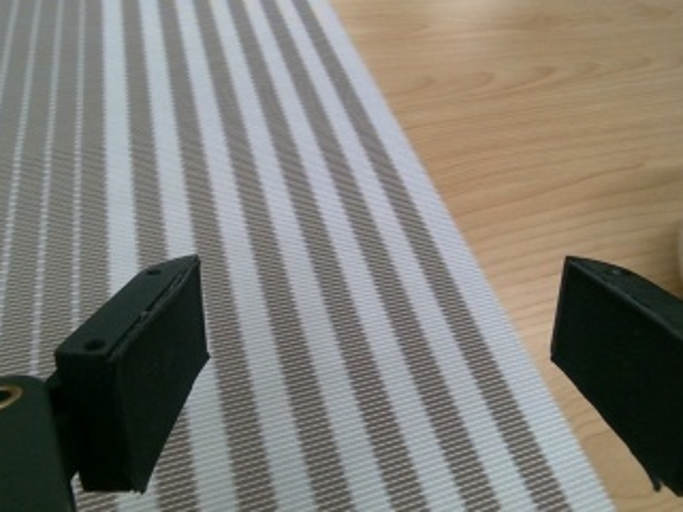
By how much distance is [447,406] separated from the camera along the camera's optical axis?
0.164 metres

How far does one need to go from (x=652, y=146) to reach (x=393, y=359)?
0.717 feet

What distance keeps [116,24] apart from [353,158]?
17.9 cm

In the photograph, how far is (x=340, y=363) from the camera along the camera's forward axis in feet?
0.555

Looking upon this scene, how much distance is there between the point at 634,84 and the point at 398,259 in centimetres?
23.9

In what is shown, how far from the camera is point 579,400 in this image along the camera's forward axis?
6.78 inches

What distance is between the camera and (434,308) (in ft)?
0.617

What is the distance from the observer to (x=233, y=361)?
6.51 inches

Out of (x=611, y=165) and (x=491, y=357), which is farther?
(x=611, y=165)

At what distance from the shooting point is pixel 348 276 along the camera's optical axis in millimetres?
192

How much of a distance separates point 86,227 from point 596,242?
23.1 centimetres

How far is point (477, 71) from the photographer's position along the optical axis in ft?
0.979

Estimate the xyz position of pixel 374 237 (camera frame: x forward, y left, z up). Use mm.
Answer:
(206, -15, 8)

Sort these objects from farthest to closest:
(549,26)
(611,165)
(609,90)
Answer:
(549,26) > (609,90) > (611,165)

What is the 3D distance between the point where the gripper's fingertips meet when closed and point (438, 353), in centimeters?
7.5

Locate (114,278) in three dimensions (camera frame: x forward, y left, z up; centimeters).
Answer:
(18.0, 8.9, -0.9)

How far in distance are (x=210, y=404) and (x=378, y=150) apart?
15.0 centimetres

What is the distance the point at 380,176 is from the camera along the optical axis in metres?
0.230

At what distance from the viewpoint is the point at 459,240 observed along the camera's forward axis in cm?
21.2

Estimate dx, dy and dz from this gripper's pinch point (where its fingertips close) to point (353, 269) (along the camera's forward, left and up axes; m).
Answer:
(0.081, 0.004, 0.002)

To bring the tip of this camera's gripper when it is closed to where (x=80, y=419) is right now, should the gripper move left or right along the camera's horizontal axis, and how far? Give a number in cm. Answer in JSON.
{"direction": "left", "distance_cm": 4.6}

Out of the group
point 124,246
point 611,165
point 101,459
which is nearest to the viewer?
point 101,459

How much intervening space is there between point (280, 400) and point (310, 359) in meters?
0.018

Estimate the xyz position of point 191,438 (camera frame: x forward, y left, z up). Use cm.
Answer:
(14.8, 4.8, -5.9)

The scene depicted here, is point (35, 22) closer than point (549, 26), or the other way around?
point (35, 22)

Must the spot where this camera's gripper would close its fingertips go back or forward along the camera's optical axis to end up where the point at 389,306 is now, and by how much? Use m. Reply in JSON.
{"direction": "forward", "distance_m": 0.073}

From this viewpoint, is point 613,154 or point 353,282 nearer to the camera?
point 353,282
